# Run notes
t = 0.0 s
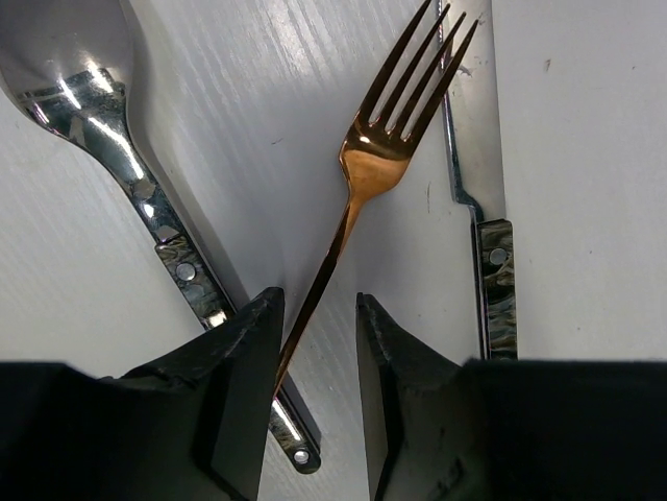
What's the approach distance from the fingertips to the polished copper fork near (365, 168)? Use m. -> 0.03 m ahead.
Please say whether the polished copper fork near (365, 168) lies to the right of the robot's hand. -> yes
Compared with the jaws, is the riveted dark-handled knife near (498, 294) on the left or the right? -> Easy: right.
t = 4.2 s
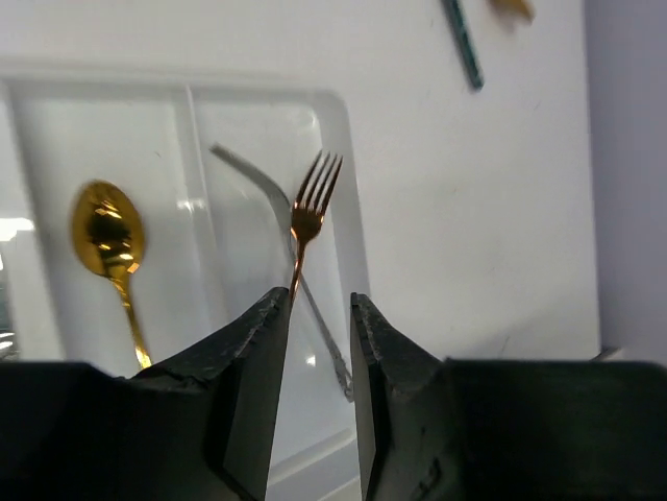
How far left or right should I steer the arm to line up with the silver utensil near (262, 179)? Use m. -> Just about 0.04 m to the left.
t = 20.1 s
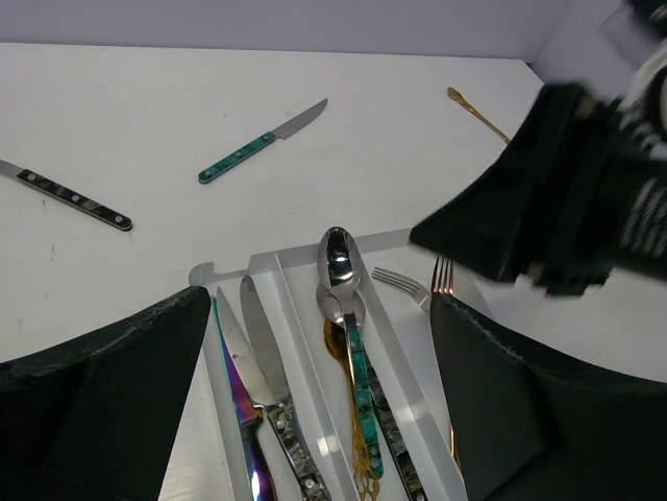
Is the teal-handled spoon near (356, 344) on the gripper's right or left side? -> Right.
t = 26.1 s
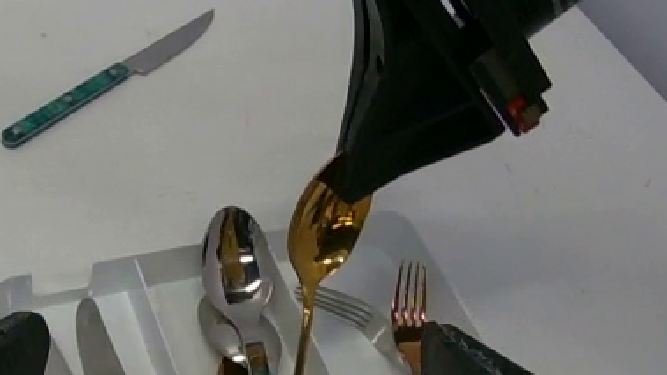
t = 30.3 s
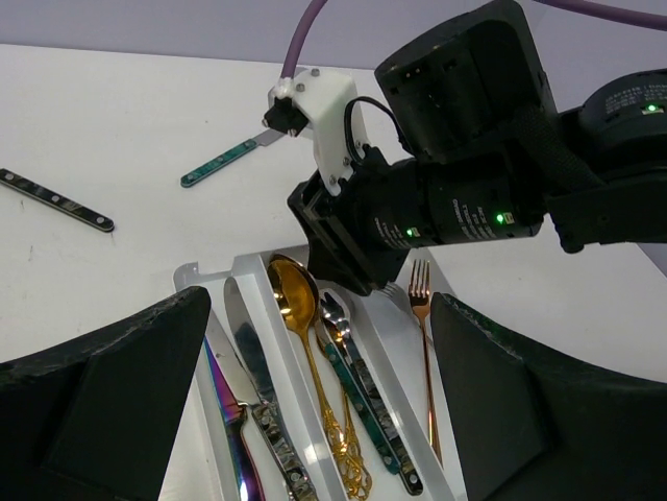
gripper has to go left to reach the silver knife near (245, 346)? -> yes
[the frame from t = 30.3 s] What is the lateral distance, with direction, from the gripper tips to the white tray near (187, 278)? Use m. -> Close to 0.13 m to the left.
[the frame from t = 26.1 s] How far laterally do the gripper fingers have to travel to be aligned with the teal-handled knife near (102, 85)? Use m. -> Roughly 0.11 m to the left.
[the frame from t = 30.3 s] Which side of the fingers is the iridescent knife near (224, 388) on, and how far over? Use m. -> My estimate is 0.08 m to the left.
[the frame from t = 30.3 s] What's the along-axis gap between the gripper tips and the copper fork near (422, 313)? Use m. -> Approximately 0.14 m.
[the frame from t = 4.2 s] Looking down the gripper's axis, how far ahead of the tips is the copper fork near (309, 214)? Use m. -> The copper fork near (309, 214) is 0.11 m ahead.
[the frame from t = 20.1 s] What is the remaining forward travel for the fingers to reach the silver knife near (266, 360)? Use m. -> Close to 0.07 m.
